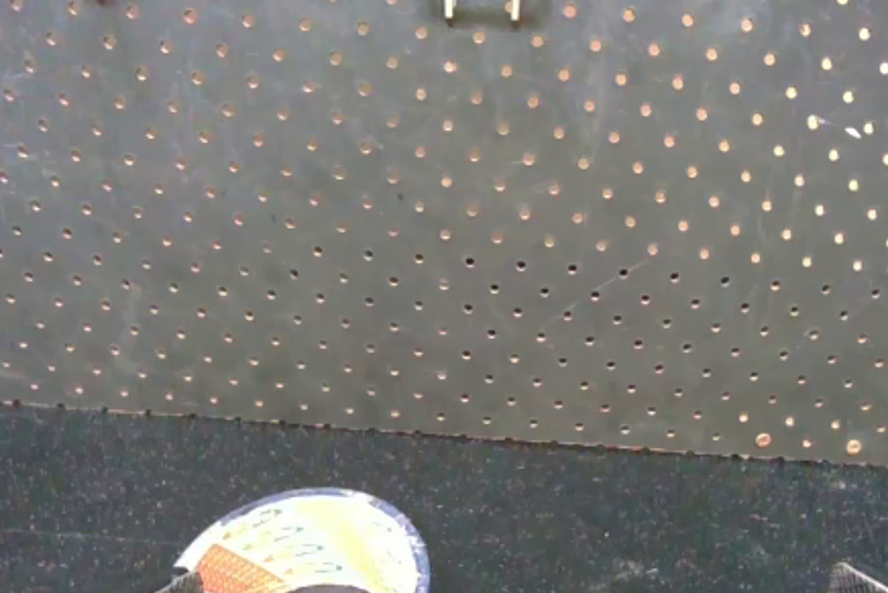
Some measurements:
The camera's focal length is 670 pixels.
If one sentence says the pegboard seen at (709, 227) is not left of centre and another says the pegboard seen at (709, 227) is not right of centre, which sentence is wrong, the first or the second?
The second.
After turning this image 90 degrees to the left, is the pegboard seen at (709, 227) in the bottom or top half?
Top.
